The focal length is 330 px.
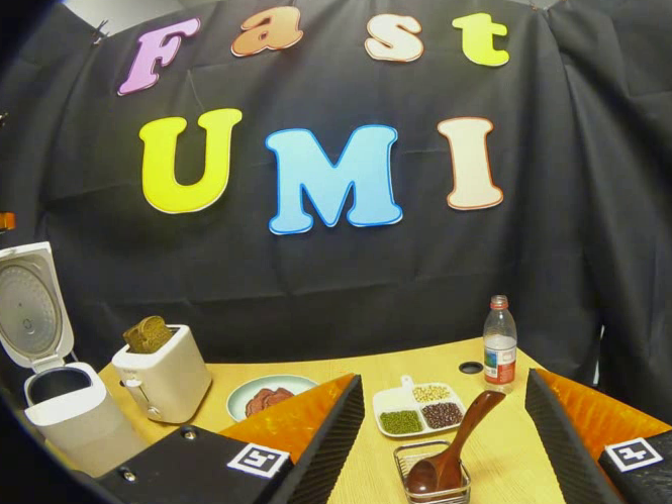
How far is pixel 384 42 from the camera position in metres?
0.848

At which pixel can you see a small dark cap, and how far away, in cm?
(469, 369), 63.5 cm

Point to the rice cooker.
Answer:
[71, 412]

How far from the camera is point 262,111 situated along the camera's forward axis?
859 millimetres

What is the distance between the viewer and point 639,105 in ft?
1.569

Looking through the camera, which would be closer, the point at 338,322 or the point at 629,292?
the point at 629,292

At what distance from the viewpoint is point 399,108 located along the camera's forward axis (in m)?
0.864

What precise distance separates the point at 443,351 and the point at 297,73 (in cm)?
98.3

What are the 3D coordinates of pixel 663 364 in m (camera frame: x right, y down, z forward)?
(0.759, 0.347, 0.442)

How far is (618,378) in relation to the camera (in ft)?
1.935

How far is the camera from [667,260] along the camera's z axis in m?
0.469

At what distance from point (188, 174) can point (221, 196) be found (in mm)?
140

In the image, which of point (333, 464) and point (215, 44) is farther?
point (215, 44)

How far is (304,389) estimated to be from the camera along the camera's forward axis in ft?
2.070

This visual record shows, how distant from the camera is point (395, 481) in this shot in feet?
1.157

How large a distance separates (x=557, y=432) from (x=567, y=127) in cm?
104.4

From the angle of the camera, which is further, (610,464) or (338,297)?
(338,297)

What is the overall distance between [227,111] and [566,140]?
103.5 centimetres

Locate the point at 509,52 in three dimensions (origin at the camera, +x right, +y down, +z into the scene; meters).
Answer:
(0.546, -0.819, 0.824)
